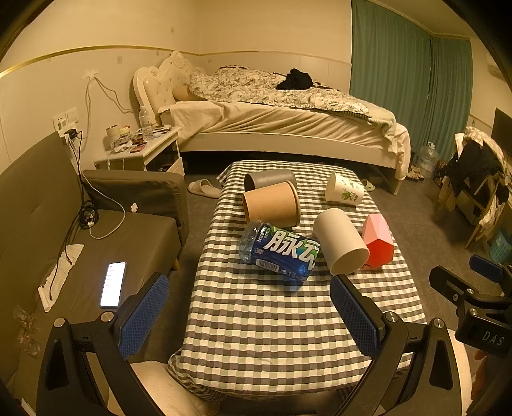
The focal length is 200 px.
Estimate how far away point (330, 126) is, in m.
1.159
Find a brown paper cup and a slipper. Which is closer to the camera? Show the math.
Brown paper cup: pixel (274, 204), depth ≈ 32.6 cm
Slipper: pixel (203, 188), depth ≈ 135.0 cm
Compare the depths: 32.6 < 135.0
Answer: brown paper cup
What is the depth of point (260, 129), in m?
1.237
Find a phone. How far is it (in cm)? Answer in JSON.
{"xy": [111, 295], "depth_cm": 44.2}
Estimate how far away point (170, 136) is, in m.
1.101
